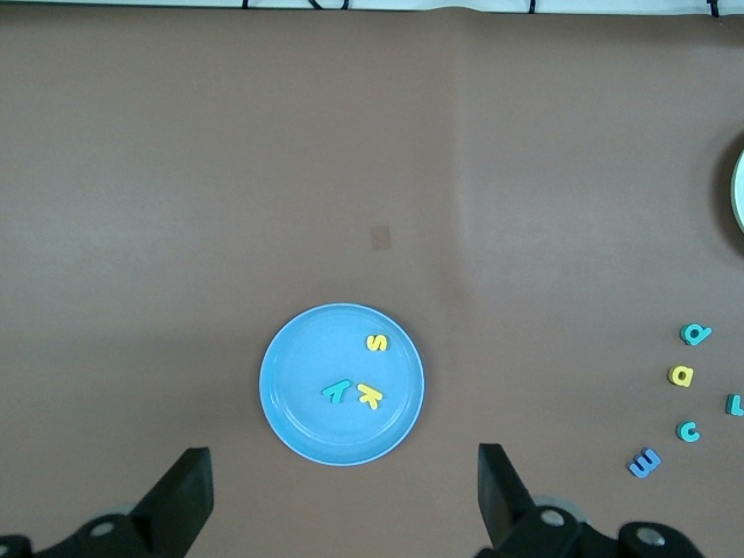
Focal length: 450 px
(1) For alignment with the blue plate at (x=342, y=371), what lateral step should the arm take?
Solution: About 32 millimetres to the left.
(2) The blue plate at (x=342, y=371) — how far ahead of the fingertips along the approach axis?
Solution: About 391 millimetres, forward only.
